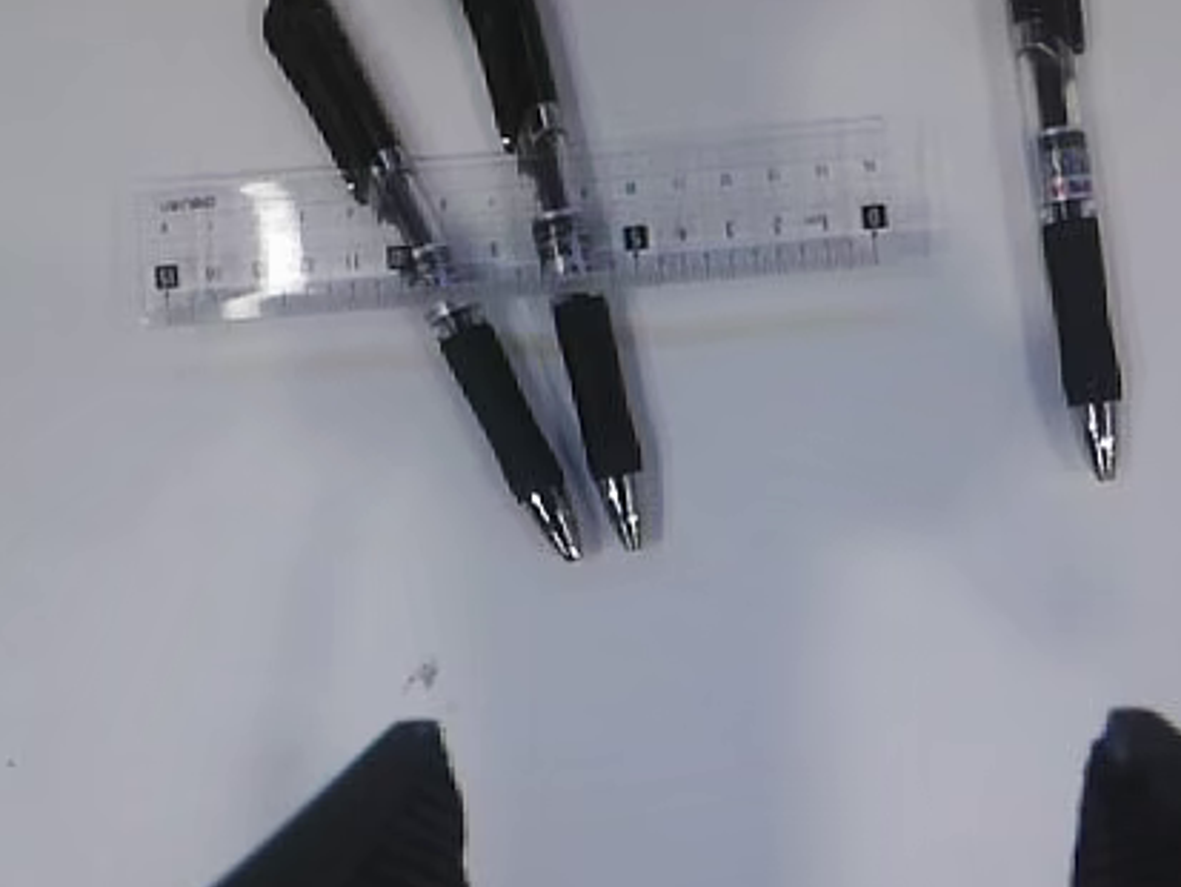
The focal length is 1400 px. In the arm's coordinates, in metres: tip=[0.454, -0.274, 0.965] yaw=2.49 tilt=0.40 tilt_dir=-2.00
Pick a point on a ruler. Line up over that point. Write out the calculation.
Ruler: pixel (710, 207)
Going straight down, the gripper lands at: (820, 546)
Gap right in the image ≈ -0.022 m
Gap up in the image ≈ 0.072 m
Image right, in the arm's axes = (cos(yaw), sin(yaw)) = (cos(2.49), sin(2.49)) = (-0.795, 0.606)
Image up, in the arm's axes = (-sin(yaw), cos(yaw)) = (-0.606, -0.795)
Move = gap right · image right + gap up · image up = -0.022 · (-0.795, 0.606) + 0.072 · (-0.606, -0.795) = (-0.026, -0.071) m
Target = tip + move = (0.454, -0.274) + (-0.026, -0.071) = (0.428, -0.345) m
Distance to move = √((-0.026)² + (-0.071)²) = 0.076 m
Lined up to begin with (within 0.02 m)? 0.076 ≥ 0.02, so no
